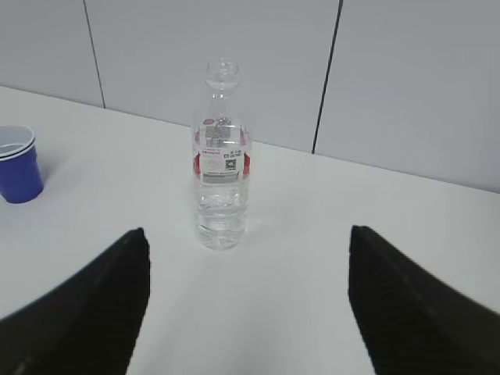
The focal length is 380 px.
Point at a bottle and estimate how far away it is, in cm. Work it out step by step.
Pixel: (222, 176)
Endpoints: (193, 153), (249, 155)
Size in the image = √((249 - 193)² + (155 - 153)²) = 56 px
Real size ≈ 5.6 cm
Depth = focal length · real size / size in the image = 380 · 5.6 / 56 = 38.0 cm
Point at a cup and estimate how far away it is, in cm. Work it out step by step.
Pixel: (16, 164)
Endpoints: (21, 126), (21, 202)
Size in the image = 202 - 126 = 76 px
Real size ≈ 10.2 cm
Depth = focal length · real size / size in the image = 380 · 10.2 / 76 = 51.0 cm
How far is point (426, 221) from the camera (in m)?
0.523
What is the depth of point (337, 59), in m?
0.535
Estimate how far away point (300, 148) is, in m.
0.643
